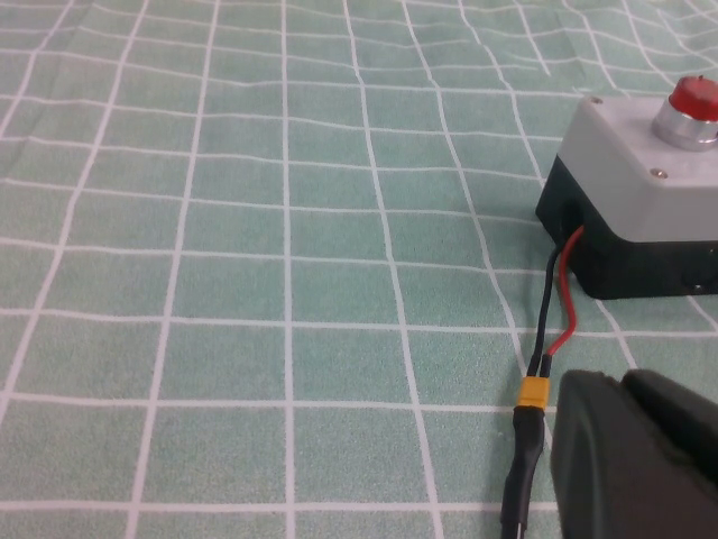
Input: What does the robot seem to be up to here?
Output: Possibly handling a wired push-button box
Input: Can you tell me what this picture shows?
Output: A grey and black box with a red button and attached wires sits on a green cloth with a white grid pattern, with part of a dark gripper at the lower right.
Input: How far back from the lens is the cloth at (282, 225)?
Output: Roughly 0.324 m from the viewpoint.
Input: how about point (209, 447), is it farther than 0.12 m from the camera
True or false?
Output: True.
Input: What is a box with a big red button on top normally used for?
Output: Stopping or triggering a machine
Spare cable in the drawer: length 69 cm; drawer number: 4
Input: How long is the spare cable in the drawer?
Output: The spare cable in the drawer is 69 cm long.
